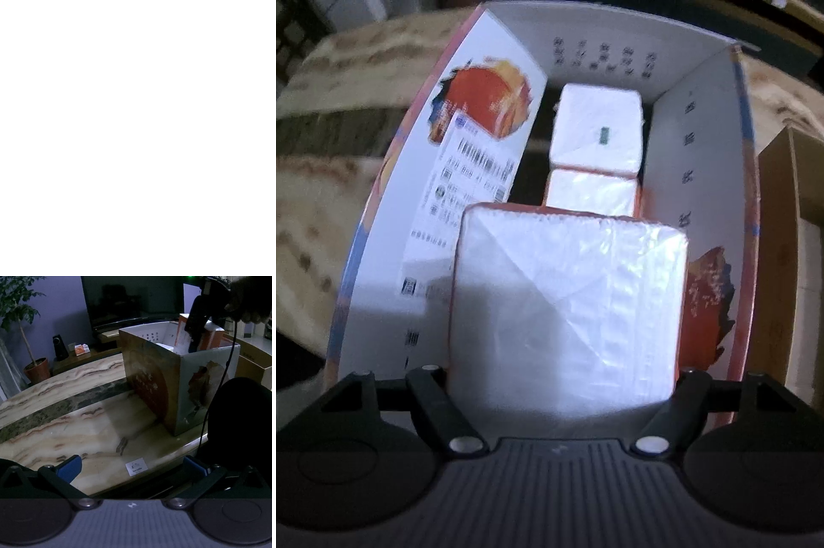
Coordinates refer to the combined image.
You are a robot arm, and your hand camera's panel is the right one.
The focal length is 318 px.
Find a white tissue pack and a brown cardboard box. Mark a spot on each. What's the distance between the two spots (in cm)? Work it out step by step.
White tissue pack: at (568, 305), depth: about 8.8 cm
Brown cardboard box: at (823, 277), depth: about 35.3 cm
Offset across the image: about 38.8 cm
Depth offset = 35.3 - 8.8 = 26.5 cm
Straight-line distance = sqrt(offset across the image^2 + depth offset^2) = sqrt(38.8^2 + 26.5^2) = 47.0 cm
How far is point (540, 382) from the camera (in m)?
0.087
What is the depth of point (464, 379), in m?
0.087
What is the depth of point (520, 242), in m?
0.088
